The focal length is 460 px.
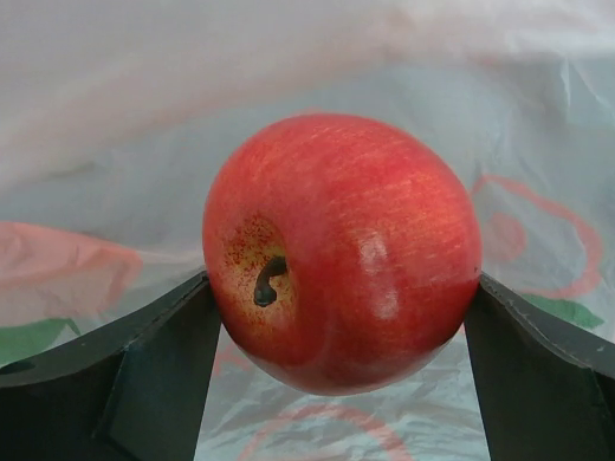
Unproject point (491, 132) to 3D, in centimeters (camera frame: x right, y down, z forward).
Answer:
(10.3, -5.4, 25.0)

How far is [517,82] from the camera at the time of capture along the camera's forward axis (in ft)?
0.858

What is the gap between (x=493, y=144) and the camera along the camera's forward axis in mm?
249

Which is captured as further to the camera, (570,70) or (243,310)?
(570,70)

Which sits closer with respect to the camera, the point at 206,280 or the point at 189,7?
the point at 206,280

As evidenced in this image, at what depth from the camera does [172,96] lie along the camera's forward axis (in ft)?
0.723

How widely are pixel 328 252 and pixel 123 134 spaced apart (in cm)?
14.8

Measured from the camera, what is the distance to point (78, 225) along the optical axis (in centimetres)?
20.1

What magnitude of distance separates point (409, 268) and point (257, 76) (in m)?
0.160

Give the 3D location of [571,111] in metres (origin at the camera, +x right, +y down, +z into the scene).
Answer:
(0.159, -0.071, 0.264)

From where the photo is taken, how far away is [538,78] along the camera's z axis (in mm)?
265

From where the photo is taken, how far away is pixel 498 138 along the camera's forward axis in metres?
0.250

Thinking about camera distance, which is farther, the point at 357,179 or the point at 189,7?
the point at 189,7

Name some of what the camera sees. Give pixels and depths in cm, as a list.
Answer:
- red apple (342, 252): 10.3 cm

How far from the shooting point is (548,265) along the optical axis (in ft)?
0.787

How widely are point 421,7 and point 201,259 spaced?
0.615 ft

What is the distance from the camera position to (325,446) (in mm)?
200

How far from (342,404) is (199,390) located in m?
0.094
